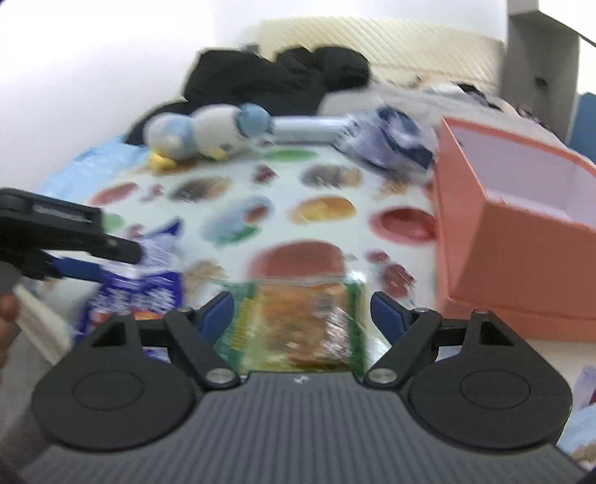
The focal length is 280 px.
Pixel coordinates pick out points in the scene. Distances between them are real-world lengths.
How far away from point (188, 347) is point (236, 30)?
241.0 cm

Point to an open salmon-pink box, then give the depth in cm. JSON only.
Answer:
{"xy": [513, 238], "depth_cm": 14.2}

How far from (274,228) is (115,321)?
26.5cm

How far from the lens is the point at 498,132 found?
35.9cm

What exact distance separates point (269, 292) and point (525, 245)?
20.0 cm

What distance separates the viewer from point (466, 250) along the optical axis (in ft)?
0.561

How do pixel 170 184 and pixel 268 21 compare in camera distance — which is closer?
pixel 170 184

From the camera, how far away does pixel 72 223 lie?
141mm

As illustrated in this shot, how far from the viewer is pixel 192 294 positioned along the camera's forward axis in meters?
0.238

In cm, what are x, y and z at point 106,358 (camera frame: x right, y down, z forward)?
(-5.0, 3.3, 5.2)

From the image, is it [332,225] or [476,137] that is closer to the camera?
[332,225]

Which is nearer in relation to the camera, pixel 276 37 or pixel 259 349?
pixel 259 349

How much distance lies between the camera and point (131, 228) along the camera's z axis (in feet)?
1.090

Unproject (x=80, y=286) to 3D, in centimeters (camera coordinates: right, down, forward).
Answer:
(-24.9, 6.2, 23.3)

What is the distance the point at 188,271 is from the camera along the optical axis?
267 mm

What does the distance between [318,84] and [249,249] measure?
0.631 metres

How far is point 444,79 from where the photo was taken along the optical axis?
1.462 m

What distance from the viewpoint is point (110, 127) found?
3.856ft
